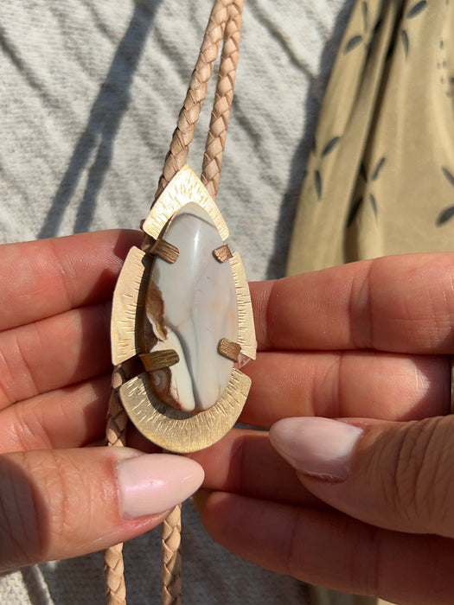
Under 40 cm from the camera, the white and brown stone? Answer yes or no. yes
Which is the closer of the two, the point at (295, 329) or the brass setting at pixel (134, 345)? the brass setting at pixel (134, 345)
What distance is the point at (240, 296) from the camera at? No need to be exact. 19 cm
